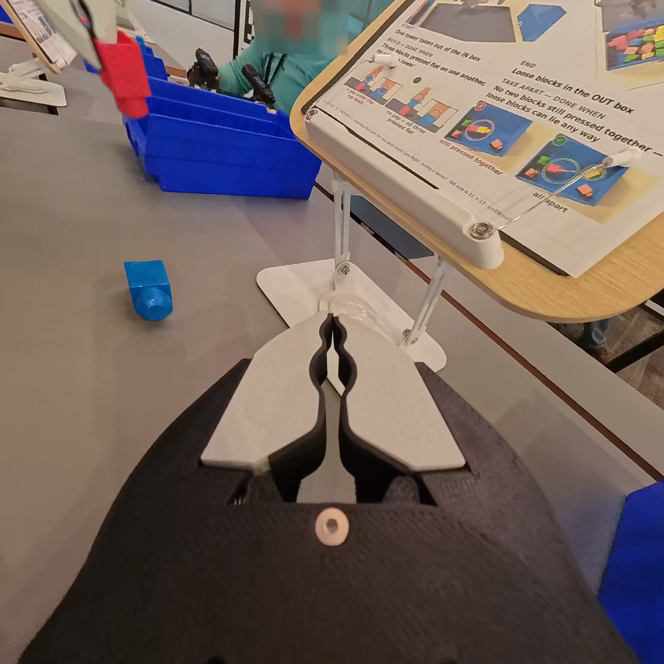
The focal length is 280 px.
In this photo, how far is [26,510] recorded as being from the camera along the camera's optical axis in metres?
0.155

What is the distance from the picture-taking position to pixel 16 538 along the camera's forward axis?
0.482 ft

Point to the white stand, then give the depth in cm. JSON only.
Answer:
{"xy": [287, 284], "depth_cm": 35.8}

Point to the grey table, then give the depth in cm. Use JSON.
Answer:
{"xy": [90, 359], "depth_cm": 22.2}

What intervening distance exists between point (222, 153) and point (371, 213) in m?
0.329

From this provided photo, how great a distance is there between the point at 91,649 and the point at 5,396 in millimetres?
241

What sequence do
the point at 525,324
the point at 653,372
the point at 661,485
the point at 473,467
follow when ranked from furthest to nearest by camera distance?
the point at 653,372
the point at 525,324
the point at 661,485
the point at 473,467

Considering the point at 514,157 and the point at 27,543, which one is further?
the point at 514,157

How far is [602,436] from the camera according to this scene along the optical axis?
0.338 meters

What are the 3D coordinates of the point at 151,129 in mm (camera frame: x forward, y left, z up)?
(361, 234, 263)

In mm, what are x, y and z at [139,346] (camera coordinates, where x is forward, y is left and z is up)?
(242, 167, -13)

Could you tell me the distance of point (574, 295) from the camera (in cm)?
15.0

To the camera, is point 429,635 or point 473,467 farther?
point 473,467

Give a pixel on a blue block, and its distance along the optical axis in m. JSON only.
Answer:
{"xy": [149, 287], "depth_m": 0.252}

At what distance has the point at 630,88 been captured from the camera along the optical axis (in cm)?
16.8

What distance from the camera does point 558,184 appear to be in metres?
0.169

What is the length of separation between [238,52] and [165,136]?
5.518 ft

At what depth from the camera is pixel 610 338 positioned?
2.463 metres

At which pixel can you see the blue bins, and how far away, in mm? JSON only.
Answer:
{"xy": [222, 158], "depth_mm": 426}

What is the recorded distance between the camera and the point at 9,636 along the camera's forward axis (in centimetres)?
12.6

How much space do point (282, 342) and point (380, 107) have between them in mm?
251
